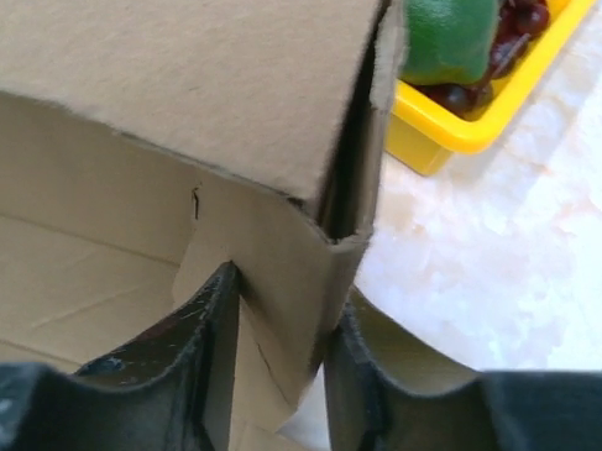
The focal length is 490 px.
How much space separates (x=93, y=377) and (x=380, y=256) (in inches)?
8.24

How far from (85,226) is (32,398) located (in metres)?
0.226

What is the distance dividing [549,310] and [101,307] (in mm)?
231

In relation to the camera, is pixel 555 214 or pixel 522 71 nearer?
pixel 522 71

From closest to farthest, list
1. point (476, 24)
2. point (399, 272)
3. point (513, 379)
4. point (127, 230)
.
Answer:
1. point (513, 379)
2. point (476, 24)
3. point (127, 230)
4. point (399, 272)

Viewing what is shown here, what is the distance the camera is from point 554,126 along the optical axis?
31.4 centimetres

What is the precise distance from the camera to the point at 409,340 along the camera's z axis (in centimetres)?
9.1

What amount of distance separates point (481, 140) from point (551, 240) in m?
0.092

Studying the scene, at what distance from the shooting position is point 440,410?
0.142ft

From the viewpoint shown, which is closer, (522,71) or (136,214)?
(136,214)

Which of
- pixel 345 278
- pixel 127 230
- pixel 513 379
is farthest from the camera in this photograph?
pixel 127 230

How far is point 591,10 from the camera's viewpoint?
0.366m

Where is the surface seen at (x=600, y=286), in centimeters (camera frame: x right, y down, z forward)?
(16.6, 3.3, 27.0)

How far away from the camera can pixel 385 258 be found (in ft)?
0.864

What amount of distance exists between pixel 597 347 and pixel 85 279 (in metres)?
0.265

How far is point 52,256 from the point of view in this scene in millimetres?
243

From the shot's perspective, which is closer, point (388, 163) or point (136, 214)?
point (136, 214)

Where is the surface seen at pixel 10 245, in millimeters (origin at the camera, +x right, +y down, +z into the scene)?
(-148, 10, 244)

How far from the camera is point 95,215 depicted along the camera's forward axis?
22.8 cm

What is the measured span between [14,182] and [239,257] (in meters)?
0.146

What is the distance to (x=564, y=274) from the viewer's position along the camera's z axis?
27.0 centimetres

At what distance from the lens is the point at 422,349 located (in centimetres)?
8.6

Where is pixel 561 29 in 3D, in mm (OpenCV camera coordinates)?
(144, -109, 263)
